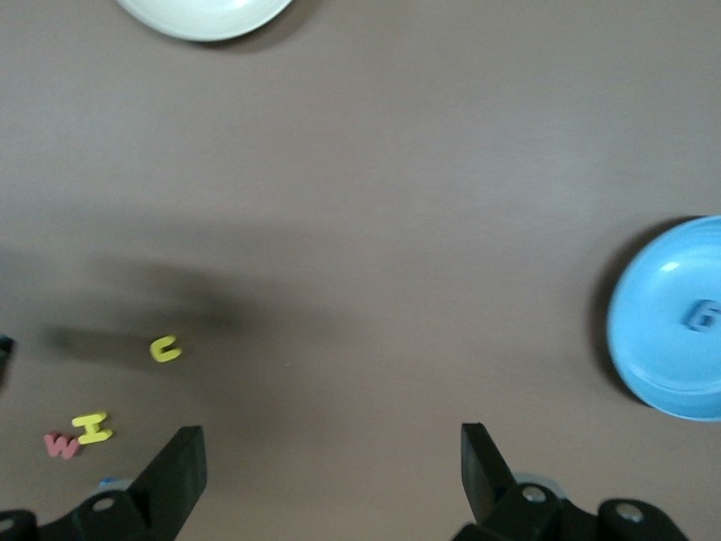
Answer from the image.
I'm aiming for the cream-white plate at <186, 19>: left or right from here?

left

Operator check: the blue plate at <665, 310> left or right of TCP?

right

Along the approach direction, how far must the gripper still advance to reach the cream-white plate at <186, 19>? (Unit: cm)

25.6

Up or down, and how much, to bring the fingers in line with the cream-white plate at <186, 19> in the wrist camera picture? (Unit: cm)

up 25.8

Along the line the hand is pointing, how far ahead of the fingertips does the blue plate at <665, 310> lie? (Unit: cm)

25.4

